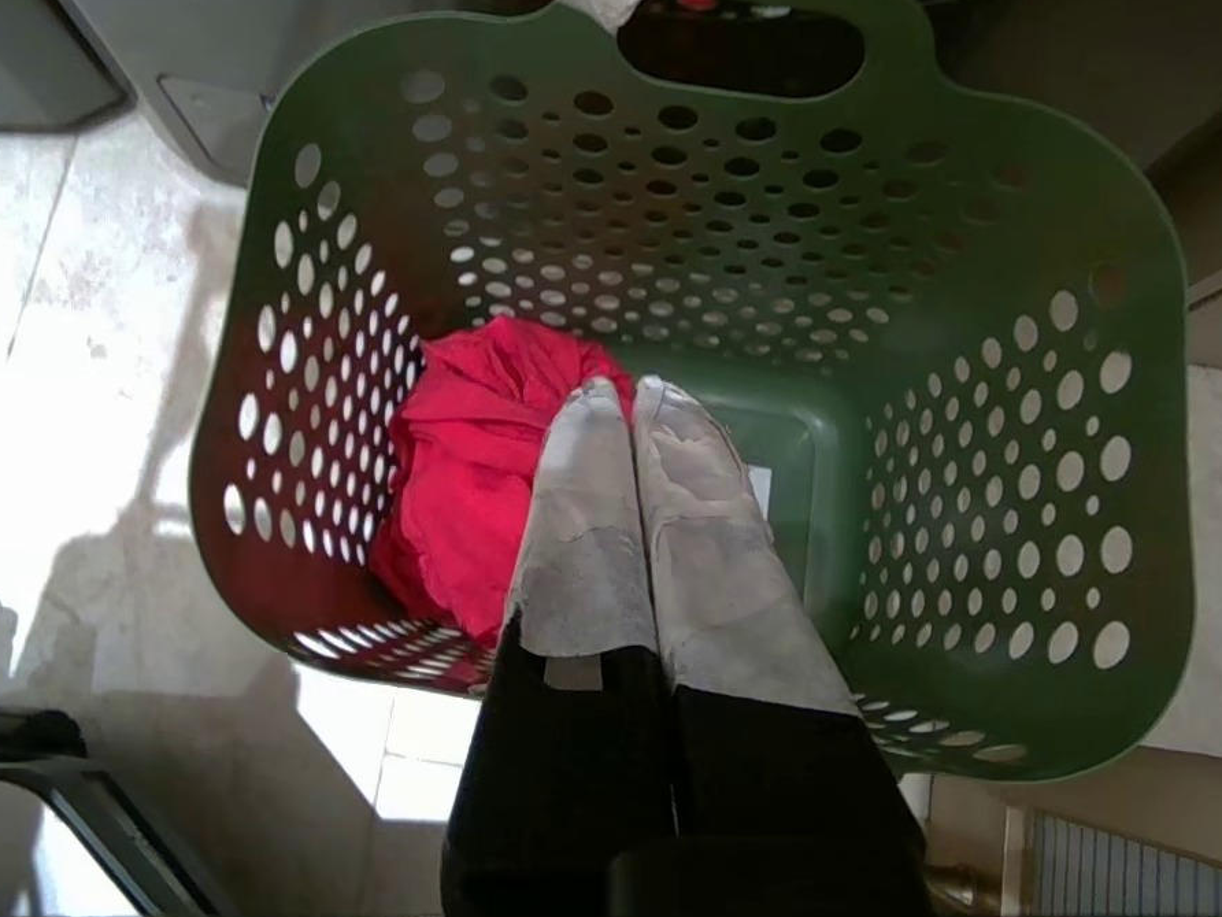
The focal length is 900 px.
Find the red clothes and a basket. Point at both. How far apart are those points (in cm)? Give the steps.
Red clothes: pixel (463, 484), depth ≈ 55.0 cm
Basket: pixel (702, 211), depth ≈ 47.7 cm
Offset in the image plane ≈ 19.9 cm
Depth offset = 55.0 − 47.7 = 7.3 cm
Straight-line distance = √(offset in the image plane² + depth offset²) = √(19.9² + 7.3²) = 21.2 cm
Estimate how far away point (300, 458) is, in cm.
42.9
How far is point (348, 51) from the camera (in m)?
0.372
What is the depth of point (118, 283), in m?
0.671
